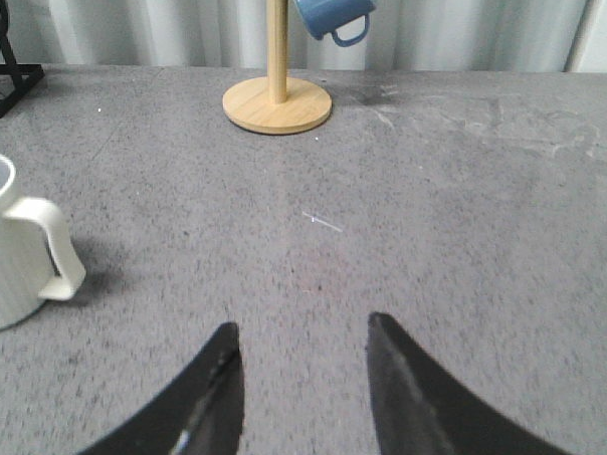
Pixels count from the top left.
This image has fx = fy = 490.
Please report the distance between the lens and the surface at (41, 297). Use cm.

33 centimetres, roughly.

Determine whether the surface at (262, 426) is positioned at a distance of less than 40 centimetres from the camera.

yes

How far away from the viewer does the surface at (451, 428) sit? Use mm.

72 millimetres, roughly.

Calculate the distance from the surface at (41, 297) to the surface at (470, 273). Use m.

Somewhere around 0.30 metres.

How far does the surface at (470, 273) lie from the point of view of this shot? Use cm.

Roughly 36 centimetres.

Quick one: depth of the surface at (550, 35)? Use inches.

Maybe 25 inches.

